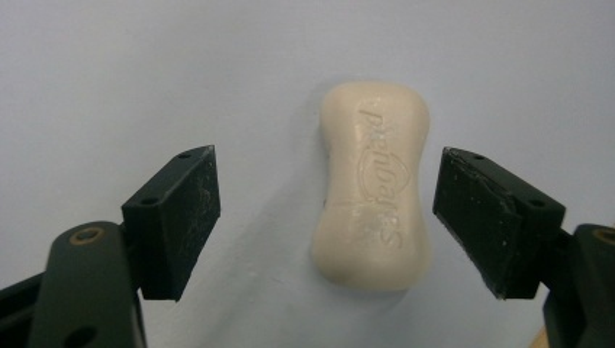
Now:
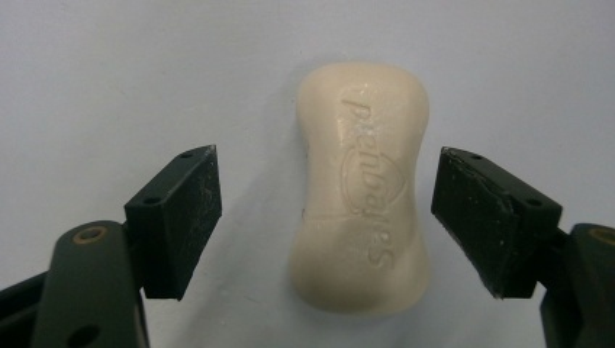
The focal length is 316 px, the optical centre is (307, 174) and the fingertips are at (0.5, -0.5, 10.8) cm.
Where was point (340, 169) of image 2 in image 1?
[357, 165]
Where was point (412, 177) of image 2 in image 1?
[416, 173]
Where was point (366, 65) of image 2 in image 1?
[378, 84]
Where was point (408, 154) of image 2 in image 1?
[413, 155]
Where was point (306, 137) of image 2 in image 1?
[329, 140]
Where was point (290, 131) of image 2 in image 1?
[314, 137]
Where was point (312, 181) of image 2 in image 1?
[333, 176]
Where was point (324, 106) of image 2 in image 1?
[344, 115]
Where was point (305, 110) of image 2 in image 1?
[328, 119]
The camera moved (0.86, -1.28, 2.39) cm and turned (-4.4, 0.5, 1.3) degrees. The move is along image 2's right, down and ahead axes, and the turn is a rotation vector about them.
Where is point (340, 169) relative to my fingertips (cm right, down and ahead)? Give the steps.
In image 1: (357, 165)
Lens distortion: small
With the camera's turn undone = (357, 165) rotated by (4.4, -0.5, -1.3) degrees = (354, 140)
Shift in y = 140 - 169 = -29 px
Pixels from centre = 140 - 174 = -34 px
Depth = (focal length * move down - pixels from centre * move ahead) / shift = (316 * (-1.28) - (-34) * 2.39) / (-29) = (-404.48 - (-81.26)) / (-29) = -323.22 / (-29) = 11.1 cm
Right of the camera = (x - centre x) * depth / focal length = (340 - 307) * 11.1 / 316 = 1.2 cm
Down from the camera = (y - centre y) * depth / focal length = (169 - 174) * 11.1 / 316 = -0.2 cm
From the fingertips = (right, down, depth) - fingertips = (1.2, -0.2, 11.1) - (0.5, -0.5, 10.8) = (0.7, 0.3, 0.3) cm
Between the fingers? yes
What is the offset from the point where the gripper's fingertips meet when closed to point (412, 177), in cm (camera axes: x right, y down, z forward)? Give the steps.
In image 1: (416, 173)
Lens distortion: small
With the camera's turn undone = (416, 173) rotated by (4.4, -0.5, -1.3) degrees = (413, 146)
Shift in y = 146 - 177 = -31 px
Pixels from centre = 146 - 174 = -28 px
Depth = (focal length * move down - pixels from centre * move ahead) / shift = (316 * (-1.28) - (-28) * 2.39) / (-31) = (-404.48 - (-66.92)) / (-31) = -337.56 / (-31) = 10.9 cm
Right of the camera = (x - centre x) * depth / focal length = (412 - 307) * 10.9 / 316 = 3.6 cm
Down from the camera = (y - centre y) * depth / focal length = (177 - 174) * 10.9 / 316 = 0.1 cm
From the fingertips = (right, down, depth) - fingertips = (3.6, 0.1, 10.9) - (0.5, -0.5, 10.8) = (3.1, 0.6, 0.1) cm
Between the fingers? maybe
